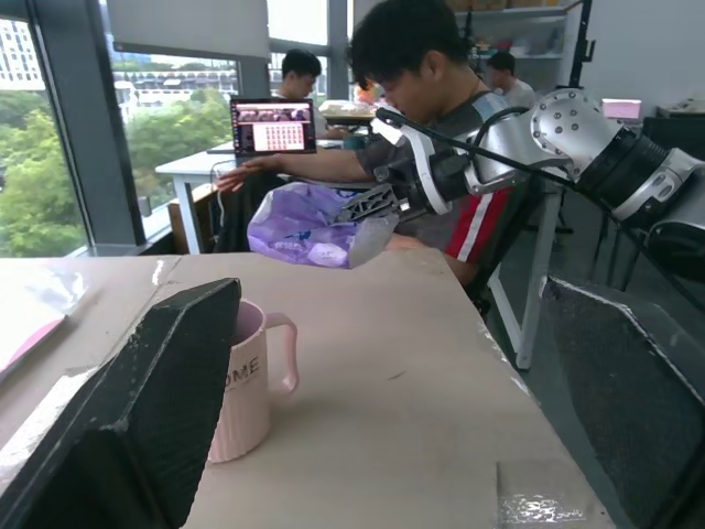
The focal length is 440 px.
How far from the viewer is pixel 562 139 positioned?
31.6 centimetres

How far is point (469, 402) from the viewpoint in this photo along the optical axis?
371 mm

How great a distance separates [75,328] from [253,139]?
90.4 centimetres

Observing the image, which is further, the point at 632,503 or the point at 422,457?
the point at 422,457

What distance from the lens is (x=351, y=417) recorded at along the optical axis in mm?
347

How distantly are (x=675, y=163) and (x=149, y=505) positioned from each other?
1.184ft

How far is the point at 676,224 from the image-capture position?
0.295m

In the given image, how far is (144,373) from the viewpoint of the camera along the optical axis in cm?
6.2

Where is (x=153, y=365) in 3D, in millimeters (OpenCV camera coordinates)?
(-30, 14, 63)

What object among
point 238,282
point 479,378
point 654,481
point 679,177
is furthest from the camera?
point 479,378

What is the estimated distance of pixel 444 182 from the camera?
1.134ft

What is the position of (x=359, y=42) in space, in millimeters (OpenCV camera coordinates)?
(6, -391, 745)

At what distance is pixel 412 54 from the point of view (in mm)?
760

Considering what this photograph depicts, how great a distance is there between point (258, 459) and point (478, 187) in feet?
0.857

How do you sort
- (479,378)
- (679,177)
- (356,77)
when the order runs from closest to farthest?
(679,177)
(479,378)
(356,77)

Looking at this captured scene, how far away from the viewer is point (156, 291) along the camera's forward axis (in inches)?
21.87

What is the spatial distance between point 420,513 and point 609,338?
0.810 ft

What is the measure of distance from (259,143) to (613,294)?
1.289 meters

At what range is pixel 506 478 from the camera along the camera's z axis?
0.302 m

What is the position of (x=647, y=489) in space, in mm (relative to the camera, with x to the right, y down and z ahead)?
(46, 35, 67)

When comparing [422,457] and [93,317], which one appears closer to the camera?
[422,457]

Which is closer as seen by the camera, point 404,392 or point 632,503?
point 632,503

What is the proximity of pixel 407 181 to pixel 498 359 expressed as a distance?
203 millimetres
